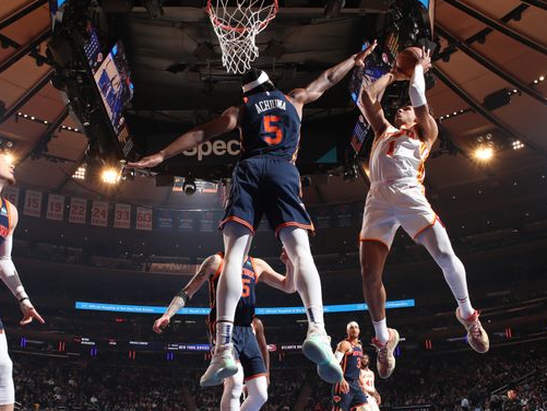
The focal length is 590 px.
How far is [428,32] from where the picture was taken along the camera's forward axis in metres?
9.66

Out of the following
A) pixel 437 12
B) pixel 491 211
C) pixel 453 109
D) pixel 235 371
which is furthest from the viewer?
pixel 491 211

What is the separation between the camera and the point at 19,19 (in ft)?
45.7

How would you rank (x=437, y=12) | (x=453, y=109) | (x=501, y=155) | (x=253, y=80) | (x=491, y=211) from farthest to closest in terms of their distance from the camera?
1. (x=491, y=211)
2. (x=501, y=155)
3. (x=453, y=109)
4. (x=437, y=12)
5. (x=253, y=80)

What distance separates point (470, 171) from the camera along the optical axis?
30.4 metres

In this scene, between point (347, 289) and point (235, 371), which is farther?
point (347, 289)

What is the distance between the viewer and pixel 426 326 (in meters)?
37.9

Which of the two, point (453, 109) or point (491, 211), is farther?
point (491, 211)

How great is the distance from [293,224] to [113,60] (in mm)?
7125

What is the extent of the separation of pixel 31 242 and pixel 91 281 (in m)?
5.03

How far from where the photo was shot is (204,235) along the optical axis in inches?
1550

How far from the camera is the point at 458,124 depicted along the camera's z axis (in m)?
22.2

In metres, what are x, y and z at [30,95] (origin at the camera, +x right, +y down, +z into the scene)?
(-7.38, -3.33, 17.61)

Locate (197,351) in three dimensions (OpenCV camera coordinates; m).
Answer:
(-5.11, 9.71, 39.31)

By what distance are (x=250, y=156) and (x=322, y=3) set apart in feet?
16.1

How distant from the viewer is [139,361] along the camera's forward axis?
39.0m

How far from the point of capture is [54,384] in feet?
113

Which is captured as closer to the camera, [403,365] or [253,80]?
[253,80]

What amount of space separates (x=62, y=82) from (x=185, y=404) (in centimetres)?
2999

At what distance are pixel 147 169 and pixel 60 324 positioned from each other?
1125 inches

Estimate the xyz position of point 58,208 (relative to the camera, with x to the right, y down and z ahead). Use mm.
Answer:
(-12469, 160, 33755)

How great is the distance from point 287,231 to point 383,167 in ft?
5.56

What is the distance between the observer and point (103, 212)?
1409 inches
